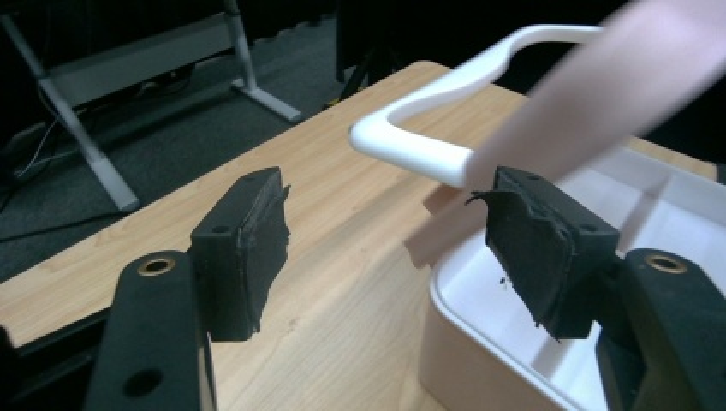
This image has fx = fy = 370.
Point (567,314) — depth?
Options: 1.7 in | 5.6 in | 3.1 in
3.1 in
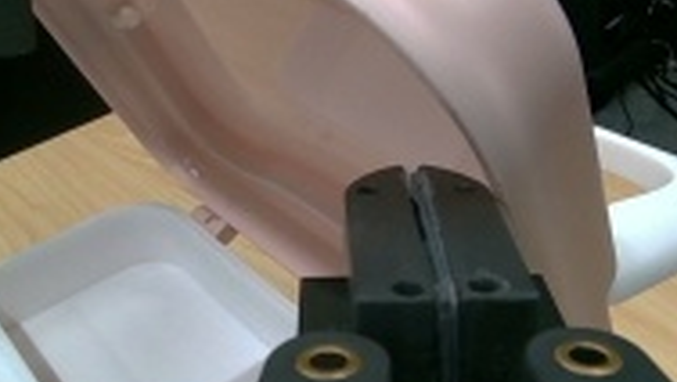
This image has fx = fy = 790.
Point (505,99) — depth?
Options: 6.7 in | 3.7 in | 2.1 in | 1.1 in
3.7 in
